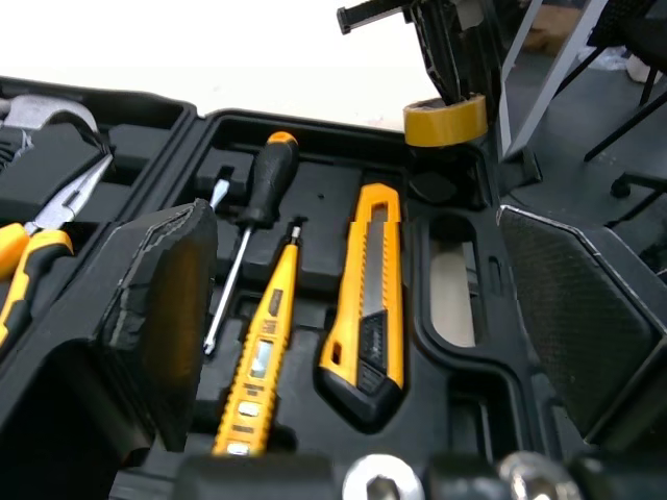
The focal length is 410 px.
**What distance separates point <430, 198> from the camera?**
About 25.4 cm.

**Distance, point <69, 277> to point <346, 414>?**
approx 14.0 cm

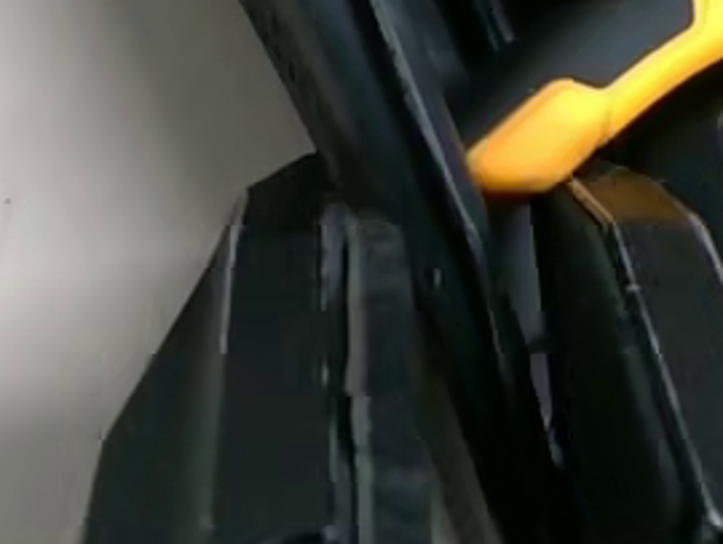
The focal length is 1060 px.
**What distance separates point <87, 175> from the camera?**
About 9.8 cm.

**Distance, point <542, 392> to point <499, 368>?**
approx 0.4 cm

